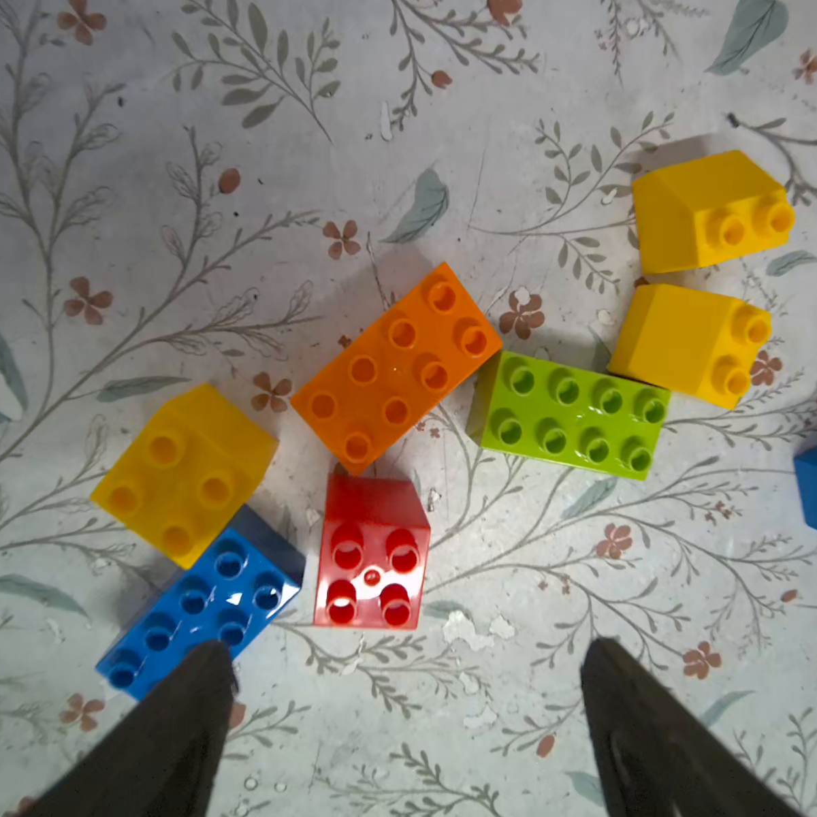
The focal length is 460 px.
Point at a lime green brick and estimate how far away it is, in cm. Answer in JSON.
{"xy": [553, 412], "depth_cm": 14.7}
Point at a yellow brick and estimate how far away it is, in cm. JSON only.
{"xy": [716, 214], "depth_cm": 13.6}
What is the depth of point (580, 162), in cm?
15.1
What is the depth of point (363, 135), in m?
0.142
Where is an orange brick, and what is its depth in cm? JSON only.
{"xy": [434, 338], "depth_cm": 13.7}
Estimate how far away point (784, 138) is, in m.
0.158
